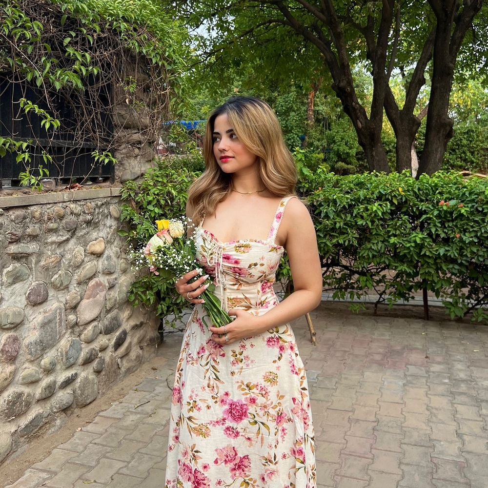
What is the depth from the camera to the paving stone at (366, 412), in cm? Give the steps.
Edges: (353, 411), (376, 413)
True size parallel to the image plane ≈ 18.1 cm
Apparent size = √((376 − 353)² + (413 − 411)²) = 23 px
Focal length ≈ 480 px
Depth = focal length × true size ÷ apparent size = 480 × 18.1 ÷ 23 = 377.7 cm
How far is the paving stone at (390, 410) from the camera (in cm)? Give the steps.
Edges: (378, 411), (402, 411)
True size parallel to the image plane ≈ 19.2 cm
Apparent size = 402 − 378 = 24 px
Depth = focal length × true size ÷ apparent size = 480 × 19.2 ÷ 24 = 384.0 cm
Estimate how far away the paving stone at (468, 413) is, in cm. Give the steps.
Edges: (455, 415), (482, 418)
True size parallel to the image plane ≈ 21.2 cm
Apparent size = √((482 − 455)² + (418 − 415)²) = 27 px
Depth = focal length × true size ÷ apparent size = 480 × 21.2 ÷ 27 = 376.9 cm
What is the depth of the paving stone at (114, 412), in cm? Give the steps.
Edges: (98, 415), (133, 406)
True size parallel to the image plane ≈ 27.9 cm
Apparent size = √((133 − 98)² + (415 − 406)²) = 36 px
Depth = focal length × true size ÷ apparent size = 480 × 27.9 ÷ 36 = 372.0 cm
